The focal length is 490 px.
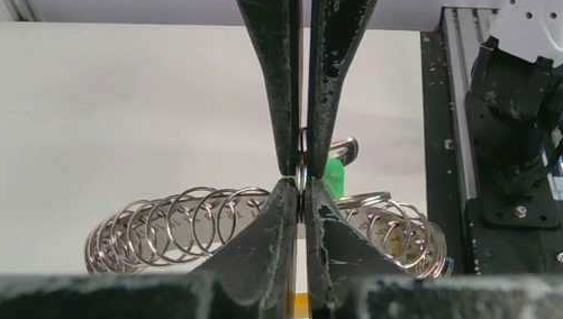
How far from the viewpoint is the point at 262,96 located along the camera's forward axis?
62.8 cm

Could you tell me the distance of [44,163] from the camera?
0.58m

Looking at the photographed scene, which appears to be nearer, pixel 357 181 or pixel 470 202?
pixel 470 202

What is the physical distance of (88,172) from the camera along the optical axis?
1.850 feet

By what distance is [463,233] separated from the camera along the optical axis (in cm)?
46.1

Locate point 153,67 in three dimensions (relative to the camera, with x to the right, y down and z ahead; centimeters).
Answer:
(-18.2, -13.1, 69.5)

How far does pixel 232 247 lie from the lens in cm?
9.4

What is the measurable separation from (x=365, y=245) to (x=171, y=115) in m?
0.55

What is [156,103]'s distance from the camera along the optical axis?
25.06 inches

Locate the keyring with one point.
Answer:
(164, 225)

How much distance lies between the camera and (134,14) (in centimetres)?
83.7

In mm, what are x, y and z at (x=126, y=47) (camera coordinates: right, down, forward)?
(-235, -170, 740)

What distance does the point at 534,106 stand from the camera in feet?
1.30

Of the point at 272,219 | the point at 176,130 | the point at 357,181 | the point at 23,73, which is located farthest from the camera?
the point at 23,73

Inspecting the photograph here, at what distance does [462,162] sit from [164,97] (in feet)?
1.25

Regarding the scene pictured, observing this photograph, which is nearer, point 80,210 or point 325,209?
point 325,209

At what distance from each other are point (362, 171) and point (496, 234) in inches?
5.80

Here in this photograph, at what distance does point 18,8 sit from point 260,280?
940mm
